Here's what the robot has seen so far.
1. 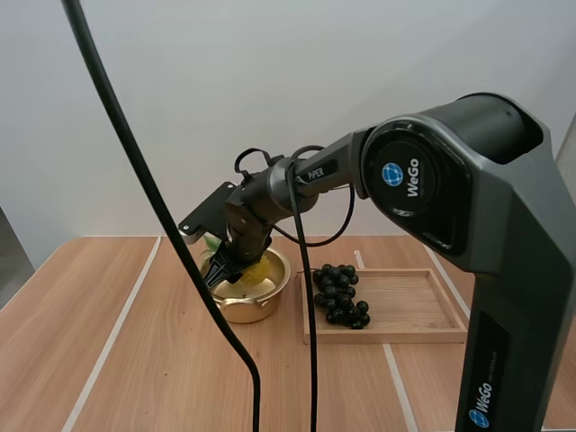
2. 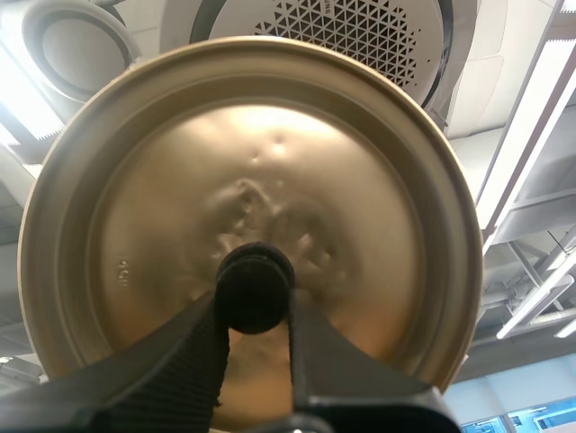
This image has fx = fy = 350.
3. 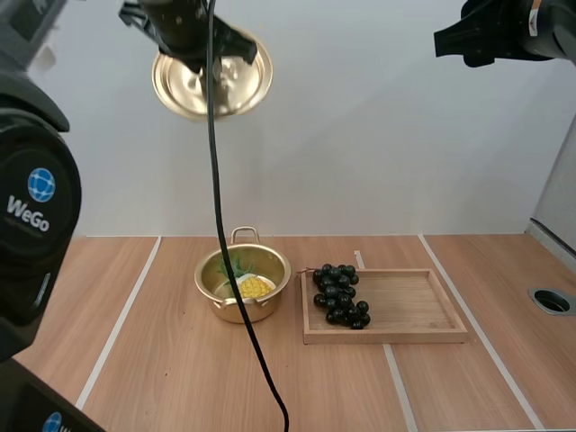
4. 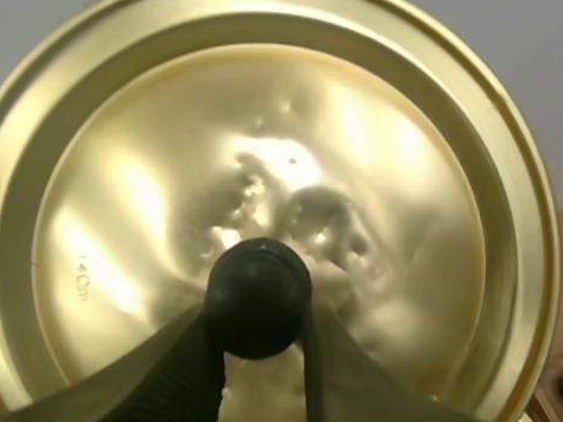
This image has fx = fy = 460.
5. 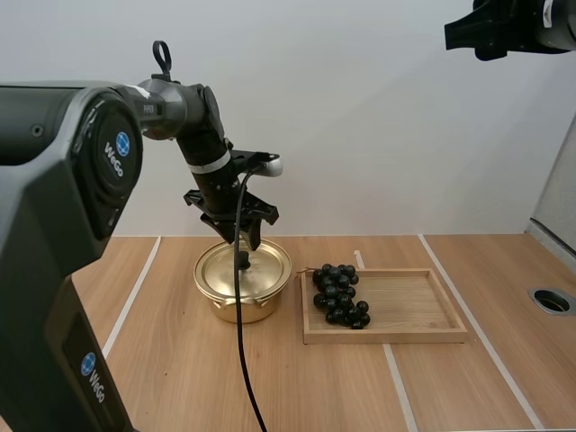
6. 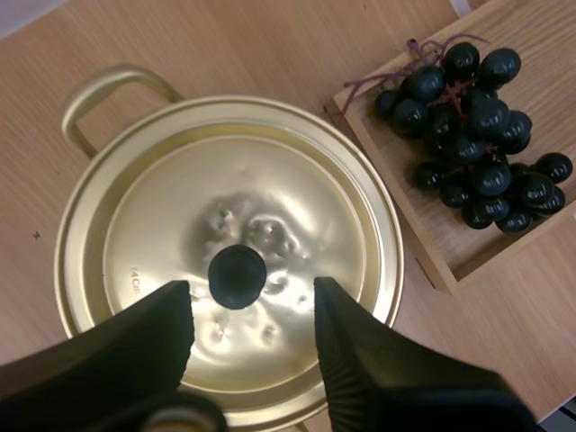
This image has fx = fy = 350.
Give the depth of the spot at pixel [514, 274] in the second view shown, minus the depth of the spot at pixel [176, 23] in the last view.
364 centimeters.
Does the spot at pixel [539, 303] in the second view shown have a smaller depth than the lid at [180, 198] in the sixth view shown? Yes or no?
No.
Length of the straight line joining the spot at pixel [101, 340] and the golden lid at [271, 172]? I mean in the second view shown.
10 centimeters.
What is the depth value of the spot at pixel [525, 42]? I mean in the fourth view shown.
29 centimeters.
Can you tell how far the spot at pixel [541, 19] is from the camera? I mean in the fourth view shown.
27 centimeters.
